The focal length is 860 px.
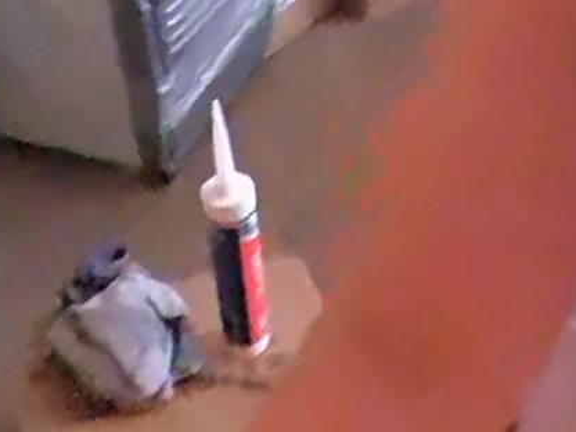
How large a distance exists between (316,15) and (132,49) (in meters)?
0.680

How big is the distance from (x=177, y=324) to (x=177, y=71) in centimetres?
47.1

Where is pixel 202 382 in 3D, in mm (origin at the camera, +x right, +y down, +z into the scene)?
(-88, 173, 889)

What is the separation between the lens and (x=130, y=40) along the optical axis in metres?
1.152

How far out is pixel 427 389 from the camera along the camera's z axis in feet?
2.994

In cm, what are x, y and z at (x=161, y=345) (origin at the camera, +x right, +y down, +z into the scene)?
(-13.2, 13.5, 89.6)

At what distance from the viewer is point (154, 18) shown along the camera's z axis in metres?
1.156

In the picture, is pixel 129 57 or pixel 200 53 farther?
pixel 200 53

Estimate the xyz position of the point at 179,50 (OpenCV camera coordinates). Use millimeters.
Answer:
(-157, -238, 1241)

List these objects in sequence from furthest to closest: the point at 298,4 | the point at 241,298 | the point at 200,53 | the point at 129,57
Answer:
the point at 298,4, the point at 200,53, the point at 129,57, the point at 241,298

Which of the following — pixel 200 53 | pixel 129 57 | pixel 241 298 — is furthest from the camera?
pixel 200 53

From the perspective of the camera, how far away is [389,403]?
0.903 metres

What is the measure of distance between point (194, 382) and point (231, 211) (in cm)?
20.5

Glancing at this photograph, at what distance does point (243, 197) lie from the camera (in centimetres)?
79.4

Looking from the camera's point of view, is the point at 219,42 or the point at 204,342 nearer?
the point at 204,342

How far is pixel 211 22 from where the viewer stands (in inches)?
51.83

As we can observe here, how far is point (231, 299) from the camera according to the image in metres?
0.865

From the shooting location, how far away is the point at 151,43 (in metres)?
1.179

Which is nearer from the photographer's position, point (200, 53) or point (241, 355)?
point (241, 355)

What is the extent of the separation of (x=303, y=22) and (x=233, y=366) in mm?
996

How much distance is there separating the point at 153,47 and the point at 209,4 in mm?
153

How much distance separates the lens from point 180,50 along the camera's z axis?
1.247 meters

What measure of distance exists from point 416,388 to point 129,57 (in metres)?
0.582
